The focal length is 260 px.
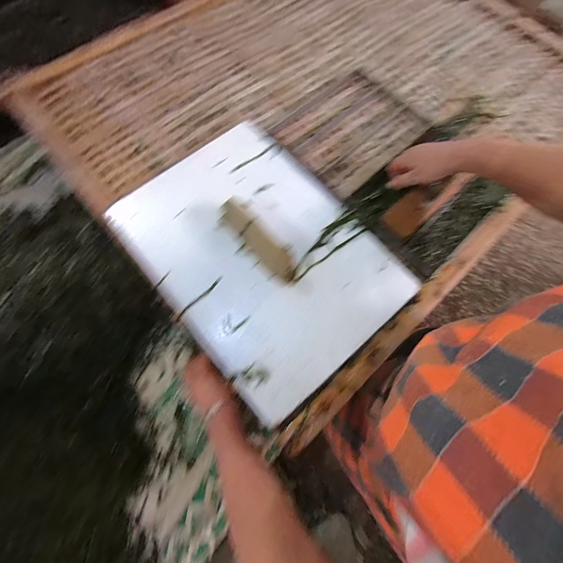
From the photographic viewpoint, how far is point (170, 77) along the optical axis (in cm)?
49.8

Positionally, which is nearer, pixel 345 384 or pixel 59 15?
pixel 345 384

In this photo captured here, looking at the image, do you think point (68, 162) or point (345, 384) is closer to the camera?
point (345, 384)

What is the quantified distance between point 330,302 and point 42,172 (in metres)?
0.68

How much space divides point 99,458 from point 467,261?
688mm

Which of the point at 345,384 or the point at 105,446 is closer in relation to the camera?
the point at 345,384

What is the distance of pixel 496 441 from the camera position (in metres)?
0.15

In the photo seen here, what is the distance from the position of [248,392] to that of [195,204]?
282 mm

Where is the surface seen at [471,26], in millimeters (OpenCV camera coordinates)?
(434, -583, 592)

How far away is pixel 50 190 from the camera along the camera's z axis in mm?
561

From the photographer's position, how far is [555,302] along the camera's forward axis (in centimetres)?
19.0

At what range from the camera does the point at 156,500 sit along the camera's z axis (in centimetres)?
41.0

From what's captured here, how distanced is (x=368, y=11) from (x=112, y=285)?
0.79 meters

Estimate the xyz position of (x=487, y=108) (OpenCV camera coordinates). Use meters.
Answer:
(0.404, -0.339, 0.508)

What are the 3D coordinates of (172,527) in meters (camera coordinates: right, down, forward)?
(-0.166, 0.375, 0.394)

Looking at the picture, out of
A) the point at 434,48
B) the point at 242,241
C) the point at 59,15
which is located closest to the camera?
the point at 242,241

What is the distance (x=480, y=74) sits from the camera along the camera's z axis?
0.54m

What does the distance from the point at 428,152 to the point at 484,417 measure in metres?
0.38

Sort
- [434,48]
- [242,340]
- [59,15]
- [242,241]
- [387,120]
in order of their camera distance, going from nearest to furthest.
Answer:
[242,340], [242,241], [387,120], [434,48], [59,15]

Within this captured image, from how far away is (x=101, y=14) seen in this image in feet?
2.37

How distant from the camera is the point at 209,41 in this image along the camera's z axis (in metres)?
0.53

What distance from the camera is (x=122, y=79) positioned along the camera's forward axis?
48.6 cm

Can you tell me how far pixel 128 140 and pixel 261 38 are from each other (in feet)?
1.19
